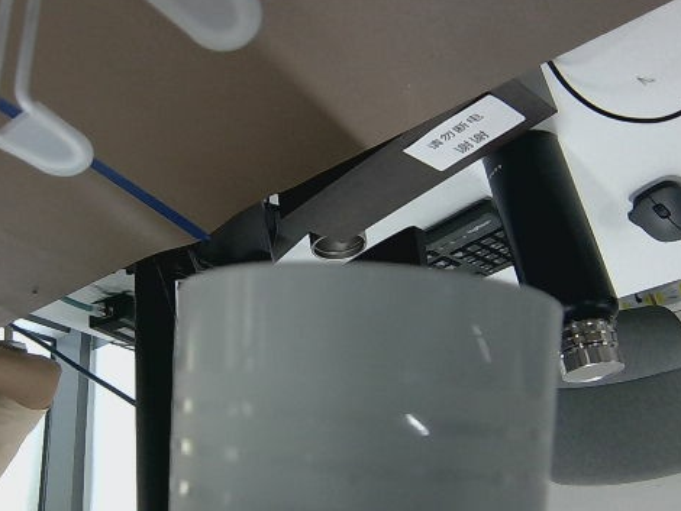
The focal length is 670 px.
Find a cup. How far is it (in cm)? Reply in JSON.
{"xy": [365, 406], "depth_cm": 10.9}
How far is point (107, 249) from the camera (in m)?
0.545
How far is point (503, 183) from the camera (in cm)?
61.9
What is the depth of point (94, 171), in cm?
45.6
